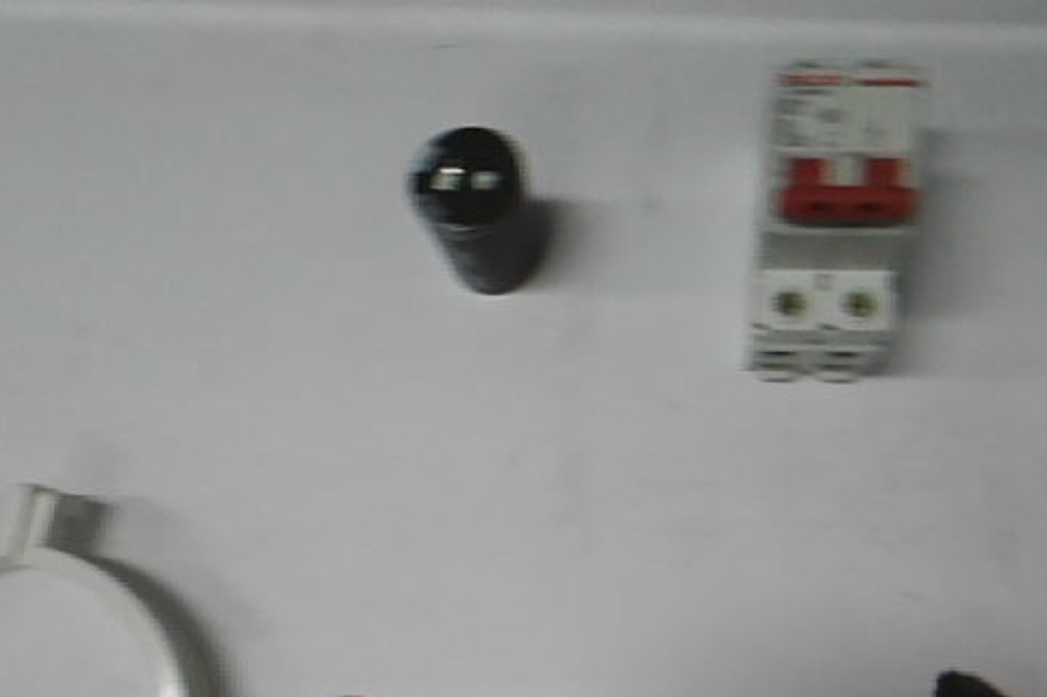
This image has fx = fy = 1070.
Let me know the length of the black cylinder. I need it in meters. Digits only. 0.047
Determine the physical width of the black cylinder. I need it in meters. Digits only. 0.026
Give the depth of the breaker relative to the camera. I need it in meters. Digits only. 0.251
